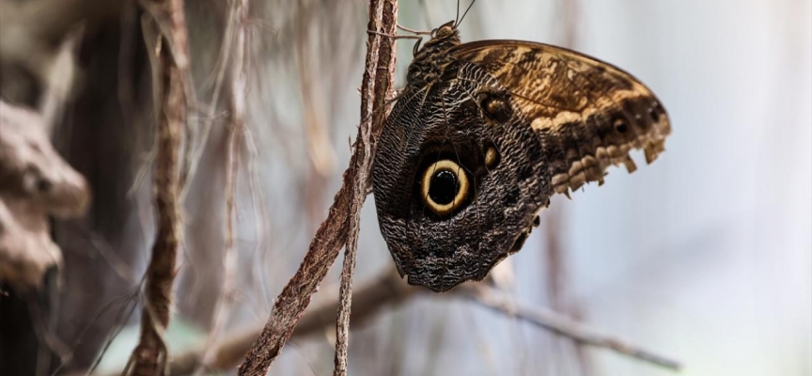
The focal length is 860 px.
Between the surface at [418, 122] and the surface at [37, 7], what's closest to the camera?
The surface at [418, 122]

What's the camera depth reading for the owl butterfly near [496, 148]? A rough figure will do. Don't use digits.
Two hundred forty-five millimetres

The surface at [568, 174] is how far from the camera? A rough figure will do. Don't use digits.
Two hundred thirty-nine millimetres

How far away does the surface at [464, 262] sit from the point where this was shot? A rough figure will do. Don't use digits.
Two hundred thirty-four millimetres

